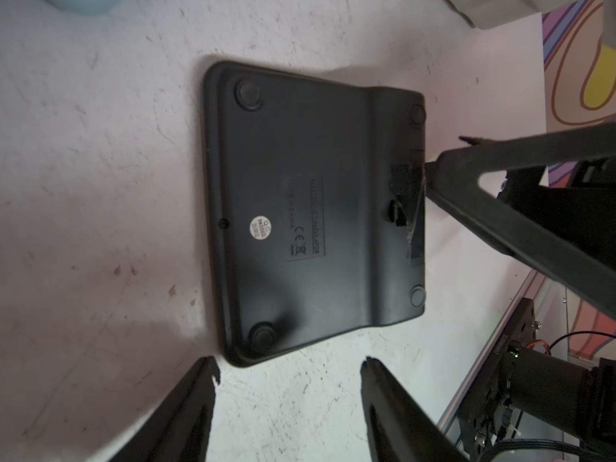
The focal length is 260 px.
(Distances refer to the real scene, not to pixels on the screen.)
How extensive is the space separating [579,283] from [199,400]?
13.9cm

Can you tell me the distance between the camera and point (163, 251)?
0.095 meters

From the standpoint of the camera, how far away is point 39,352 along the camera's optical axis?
0.074m

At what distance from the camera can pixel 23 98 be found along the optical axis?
0.221ft

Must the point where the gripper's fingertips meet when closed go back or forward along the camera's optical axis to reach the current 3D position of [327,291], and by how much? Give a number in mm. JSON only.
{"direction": "forward", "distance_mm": 29}

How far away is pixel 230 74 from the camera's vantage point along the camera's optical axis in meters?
0.096

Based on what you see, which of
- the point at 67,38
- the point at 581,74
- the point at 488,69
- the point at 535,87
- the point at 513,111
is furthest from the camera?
the point at 581,74

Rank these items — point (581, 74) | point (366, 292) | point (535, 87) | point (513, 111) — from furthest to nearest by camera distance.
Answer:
point (581, 74)
point (535, 87)
point (513, 111)
point (366, 292)

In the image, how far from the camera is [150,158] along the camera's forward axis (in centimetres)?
8.9

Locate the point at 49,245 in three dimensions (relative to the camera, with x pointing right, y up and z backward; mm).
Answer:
(-81, -4, -74)

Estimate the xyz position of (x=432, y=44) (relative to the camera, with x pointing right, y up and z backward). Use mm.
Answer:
(91, 130, -199)

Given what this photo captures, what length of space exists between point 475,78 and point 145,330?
309mm

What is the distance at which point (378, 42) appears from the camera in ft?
0.525

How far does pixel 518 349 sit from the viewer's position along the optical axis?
12.21 inches

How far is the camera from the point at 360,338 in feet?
0.563

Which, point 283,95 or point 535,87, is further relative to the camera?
point 535,87

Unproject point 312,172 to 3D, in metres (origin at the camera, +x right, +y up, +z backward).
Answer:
(0.002, 0.024, -0.115)

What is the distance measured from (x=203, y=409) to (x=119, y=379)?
0.113ft

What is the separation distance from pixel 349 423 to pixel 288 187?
0.492 ft

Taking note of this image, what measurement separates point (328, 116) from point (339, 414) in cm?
16.2

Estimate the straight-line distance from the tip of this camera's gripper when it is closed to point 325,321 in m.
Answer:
0.035

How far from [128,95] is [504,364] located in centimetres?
39.4

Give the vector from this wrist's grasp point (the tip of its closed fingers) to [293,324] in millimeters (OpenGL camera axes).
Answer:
(2, 10, -21)

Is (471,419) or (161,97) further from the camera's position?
(471,419)

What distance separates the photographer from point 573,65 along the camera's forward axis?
406 mm

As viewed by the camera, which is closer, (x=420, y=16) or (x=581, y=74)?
(x=420, y=16)

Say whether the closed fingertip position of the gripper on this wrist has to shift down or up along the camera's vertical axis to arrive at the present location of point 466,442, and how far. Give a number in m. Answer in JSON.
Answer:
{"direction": "down", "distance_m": 0.151}
